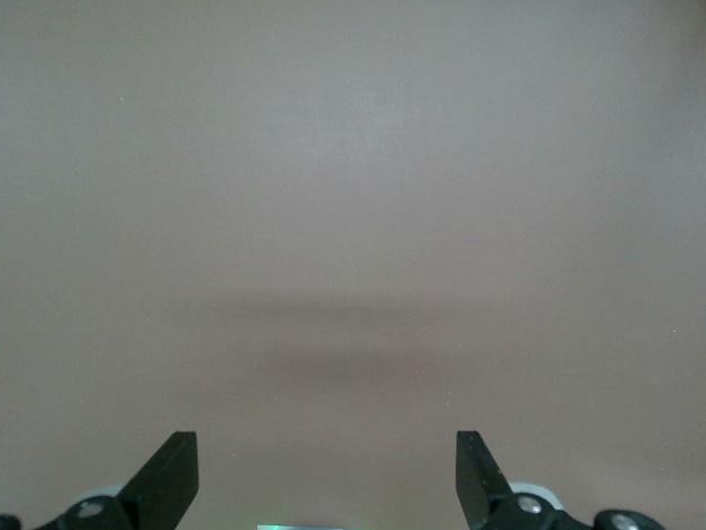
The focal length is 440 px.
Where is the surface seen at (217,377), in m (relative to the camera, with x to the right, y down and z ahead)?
(-0.202, 0.168, 0.651)

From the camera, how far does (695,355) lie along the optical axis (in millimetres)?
637

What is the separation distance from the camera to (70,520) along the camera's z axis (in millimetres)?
101

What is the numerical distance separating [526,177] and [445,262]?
0.159m

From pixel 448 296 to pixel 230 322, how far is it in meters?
0.316

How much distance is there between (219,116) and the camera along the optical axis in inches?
23.38

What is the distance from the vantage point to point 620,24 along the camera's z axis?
56.9cm

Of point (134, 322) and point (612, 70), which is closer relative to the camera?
point (612, 70)

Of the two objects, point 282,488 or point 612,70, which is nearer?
point 612,70

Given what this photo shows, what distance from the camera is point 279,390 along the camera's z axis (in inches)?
25.69

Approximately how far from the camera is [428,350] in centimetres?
64.1

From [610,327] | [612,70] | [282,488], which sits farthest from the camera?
[282,488]

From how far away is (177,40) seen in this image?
0.580 m

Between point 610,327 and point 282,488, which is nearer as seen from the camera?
point 610,327

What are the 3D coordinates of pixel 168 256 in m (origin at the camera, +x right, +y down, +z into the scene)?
(-0.262, -0.012, 0.624)

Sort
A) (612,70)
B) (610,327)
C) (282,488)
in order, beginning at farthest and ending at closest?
(282,488)
(610,327)
(612,70)

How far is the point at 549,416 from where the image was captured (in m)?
0.654

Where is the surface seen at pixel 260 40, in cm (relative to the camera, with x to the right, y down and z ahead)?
(-12.2, -29.5, 57.8)

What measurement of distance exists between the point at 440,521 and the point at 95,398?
56.7 centimetres

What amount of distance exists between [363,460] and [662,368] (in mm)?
468

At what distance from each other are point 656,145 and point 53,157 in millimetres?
826

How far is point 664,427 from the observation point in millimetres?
655

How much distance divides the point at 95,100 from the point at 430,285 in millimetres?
523
